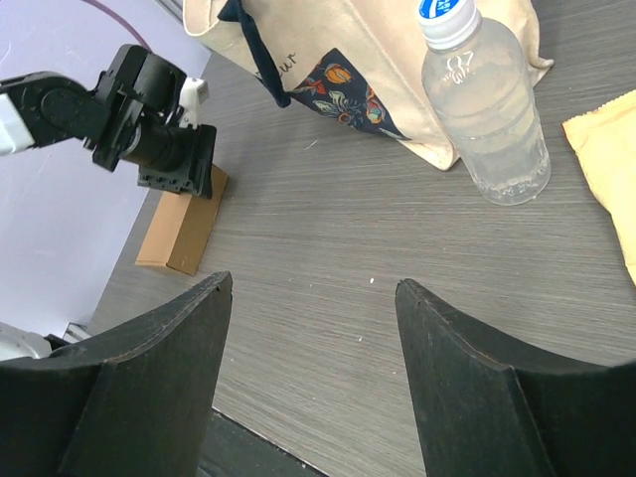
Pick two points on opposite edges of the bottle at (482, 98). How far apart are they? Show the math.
Actual span ≈ 6.2 cm
Edges: (434, 110), (532, 87)
Span in pixels = √((532 - 434)² + (110 - 87)²) = 101 px
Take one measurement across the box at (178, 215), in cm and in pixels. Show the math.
Actual span ≈ 9.8 cm
Edges: (157, 208), (212, 228)
Span in pixels = √((212 - 157)² + (228 - 208)²) = 59 px
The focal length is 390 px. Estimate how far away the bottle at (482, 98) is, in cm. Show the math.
Depth = focal length · actual span / span in pixels = 390 · 6.2 / 101 = 23.9 cm
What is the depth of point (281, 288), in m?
0.483
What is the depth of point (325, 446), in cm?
37.2
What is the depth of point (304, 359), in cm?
42.4
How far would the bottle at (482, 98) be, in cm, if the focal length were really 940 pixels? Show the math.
Depth = focal length · actual span / span in pixels = 940 · 6.2 / 101 = 57.7 cm
